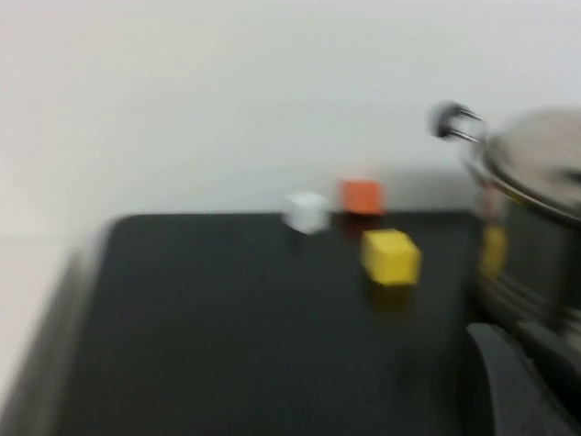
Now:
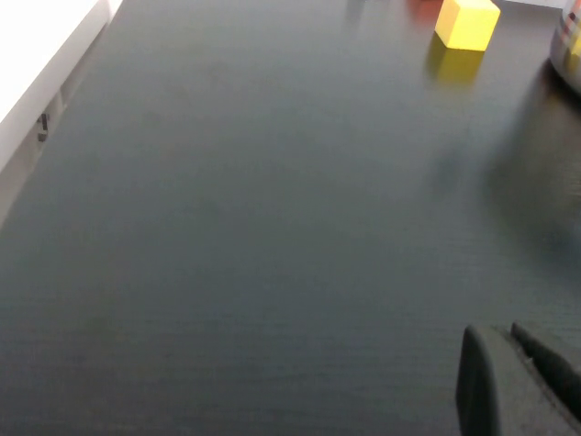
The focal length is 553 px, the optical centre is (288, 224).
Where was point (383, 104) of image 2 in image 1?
[323, 372]
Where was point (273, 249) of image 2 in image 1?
out of view
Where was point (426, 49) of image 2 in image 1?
[357, 291]
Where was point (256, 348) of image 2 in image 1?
out of view
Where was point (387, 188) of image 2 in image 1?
out of view
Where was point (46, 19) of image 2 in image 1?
[15, 301]
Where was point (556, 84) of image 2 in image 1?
[475, 313]
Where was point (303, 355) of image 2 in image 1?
out of view
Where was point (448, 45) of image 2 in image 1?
[376, 283]
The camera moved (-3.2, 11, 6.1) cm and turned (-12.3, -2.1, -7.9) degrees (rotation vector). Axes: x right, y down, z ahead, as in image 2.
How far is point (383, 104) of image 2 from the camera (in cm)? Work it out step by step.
In image 1: (323, 372)
Lens distortion: small
Without the rotation = (323, 372) rotated by (12.3, 2.1, 7.9) degrees = (330, 255)
Disparity in y = 255 - 104 = 151 px
Pixels from centre = 255 - 224 = 31 px
Depth = (focal length * move down - pixels from centre * move ahead) / disparity = (553 * 11 - 31 * 6.1) / 151 = (6083 - 189.1) / 151 = 5893.9 / 151 = 39.0 cm
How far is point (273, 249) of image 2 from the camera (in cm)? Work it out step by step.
In image 1: out of view, so can't triangulate
Depth by eye: about 25.8 cm
